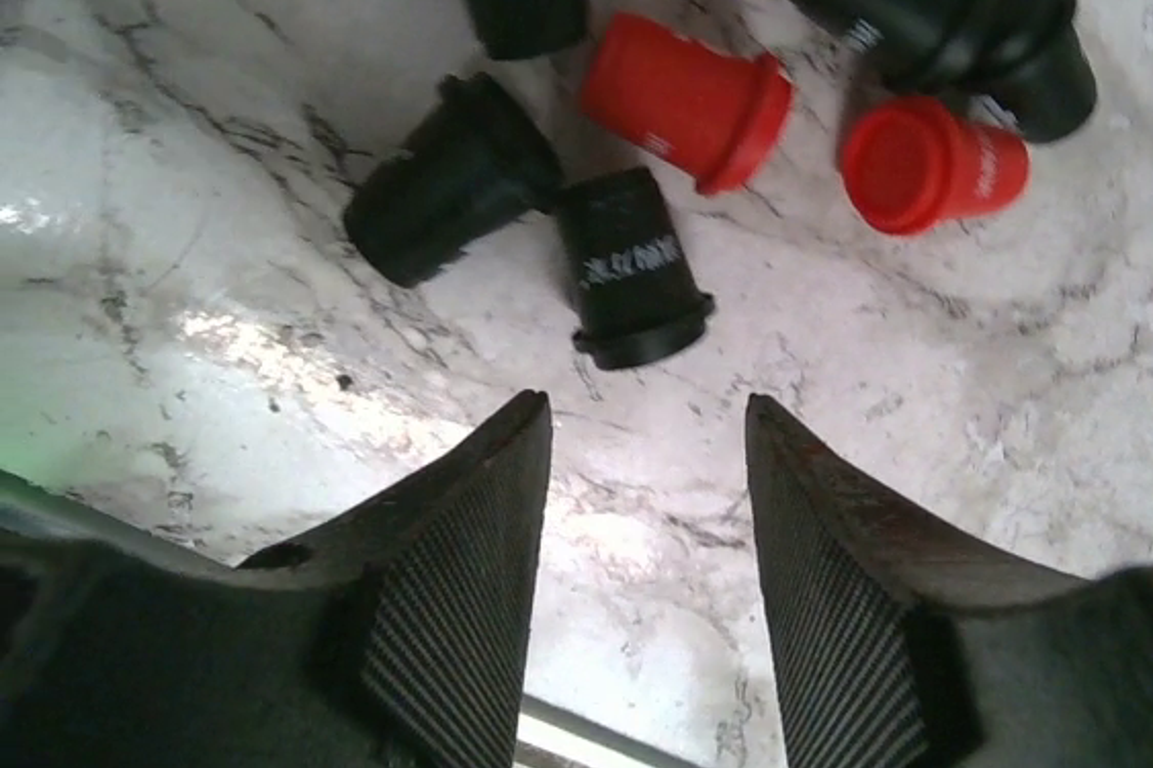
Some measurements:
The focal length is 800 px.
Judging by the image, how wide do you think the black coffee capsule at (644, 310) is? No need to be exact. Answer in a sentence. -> The width of the black coffee capsule at (644, 310) is 0.03 meters.
